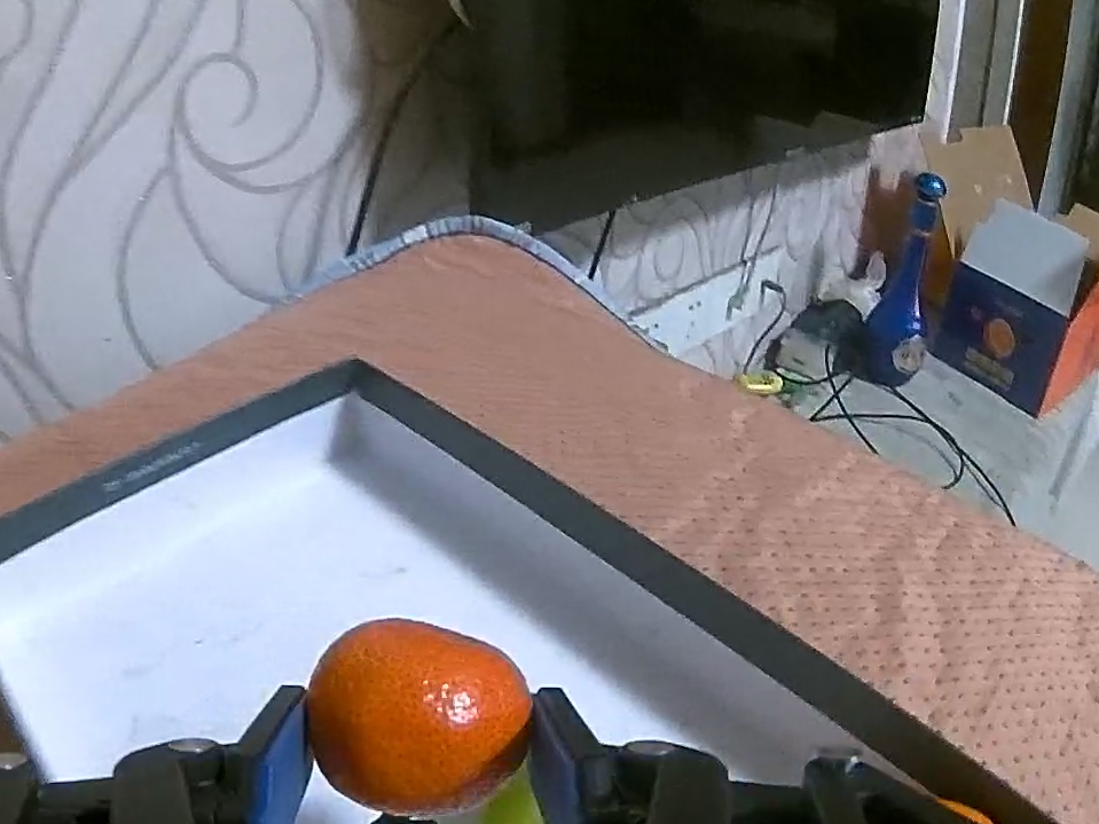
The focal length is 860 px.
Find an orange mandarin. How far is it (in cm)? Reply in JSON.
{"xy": [420, 713], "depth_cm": 13.0}
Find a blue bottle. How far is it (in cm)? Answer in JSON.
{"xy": [912, 295], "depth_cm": 103.1}
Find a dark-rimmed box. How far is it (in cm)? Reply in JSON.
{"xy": [539, 494], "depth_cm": 27.2}
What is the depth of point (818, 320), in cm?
114.4
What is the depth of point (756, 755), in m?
0.225
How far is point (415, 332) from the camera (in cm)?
44.7
